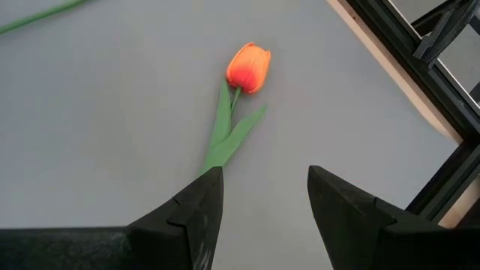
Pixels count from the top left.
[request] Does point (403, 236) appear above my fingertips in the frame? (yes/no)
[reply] no
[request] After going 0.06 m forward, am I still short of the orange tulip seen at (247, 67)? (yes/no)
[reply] yes
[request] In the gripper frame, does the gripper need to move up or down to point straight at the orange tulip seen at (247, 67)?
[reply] up
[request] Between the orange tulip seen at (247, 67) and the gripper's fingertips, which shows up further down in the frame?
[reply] the gripper's fingertips
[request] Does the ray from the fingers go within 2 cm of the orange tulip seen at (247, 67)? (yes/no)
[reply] no
